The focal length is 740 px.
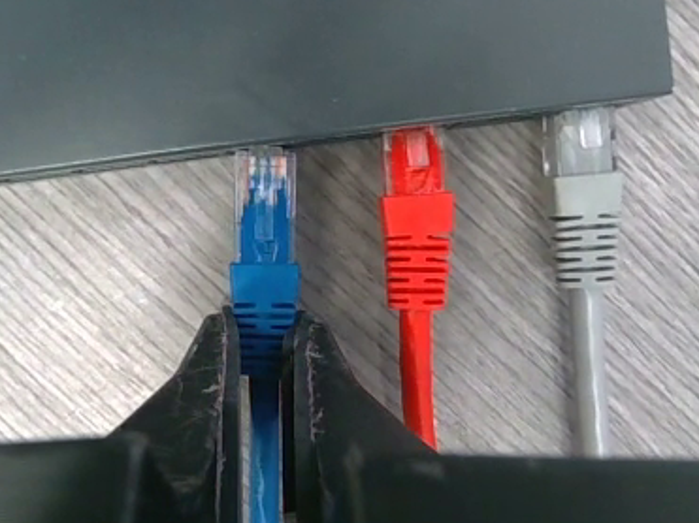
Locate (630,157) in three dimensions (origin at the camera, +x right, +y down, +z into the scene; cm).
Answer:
(5.8, -2.2, 15.7)

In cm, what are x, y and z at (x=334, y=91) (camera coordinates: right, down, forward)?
(-0.3, -2.9, 12.7)

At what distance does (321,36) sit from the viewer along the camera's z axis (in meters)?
0.126

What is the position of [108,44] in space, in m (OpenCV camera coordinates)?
(-0.042, -0.037, 0.123)

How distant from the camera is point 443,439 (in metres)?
0.158

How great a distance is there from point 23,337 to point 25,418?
0.017m

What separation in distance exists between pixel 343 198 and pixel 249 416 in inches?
1.89

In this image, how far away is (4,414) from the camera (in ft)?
0.494

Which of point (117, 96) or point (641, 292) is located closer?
point (117, 96)

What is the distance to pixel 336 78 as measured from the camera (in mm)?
127

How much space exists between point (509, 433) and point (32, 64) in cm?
11.9

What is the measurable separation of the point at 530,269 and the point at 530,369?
0.021 m

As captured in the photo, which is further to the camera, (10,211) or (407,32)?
(10,211)

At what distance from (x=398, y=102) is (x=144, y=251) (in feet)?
0.201

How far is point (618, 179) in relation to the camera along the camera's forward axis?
0.461 ft

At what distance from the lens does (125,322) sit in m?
0.151

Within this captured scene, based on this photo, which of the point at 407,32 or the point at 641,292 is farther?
the point at 641,292

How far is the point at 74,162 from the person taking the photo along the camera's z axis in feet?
0.408

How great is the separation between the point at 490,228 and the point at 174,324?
0.069 m

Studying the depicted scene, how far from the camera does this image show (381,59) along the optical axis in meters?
0.127

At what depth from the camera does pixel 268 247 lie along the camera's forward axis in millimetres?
139
